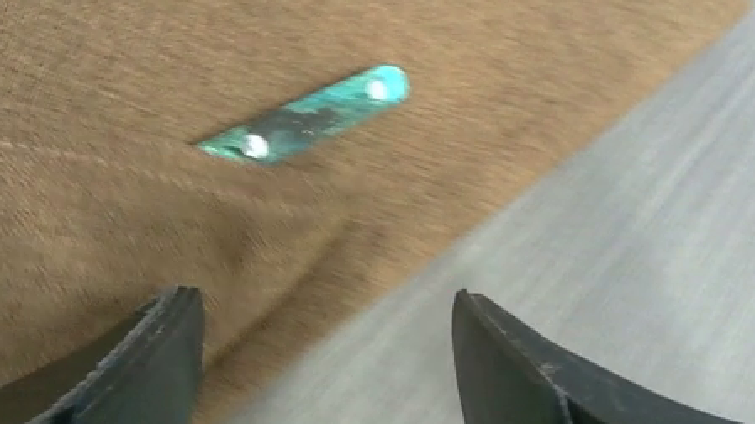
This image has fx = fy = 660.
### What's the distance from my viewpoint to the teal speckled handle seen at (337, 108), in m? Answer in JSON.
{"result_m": 0.186}

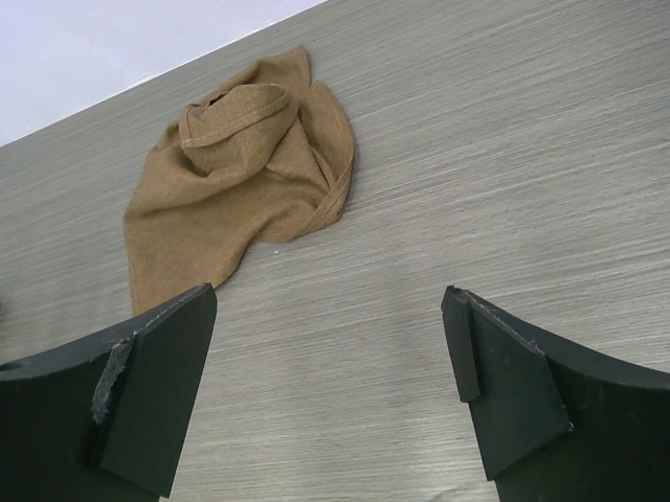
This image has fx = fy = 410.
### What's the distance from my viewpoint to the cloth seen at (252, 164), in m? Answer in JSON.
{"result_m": 0.388}

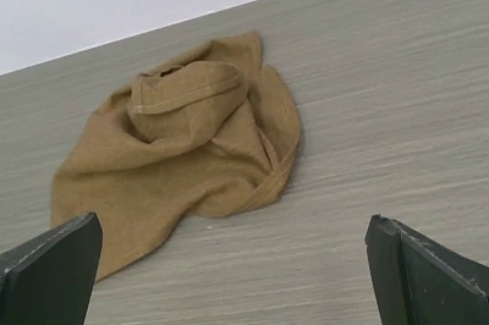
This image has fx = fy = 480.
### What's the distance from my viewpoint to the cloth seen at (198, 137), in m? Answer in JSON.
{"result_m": 0.459}

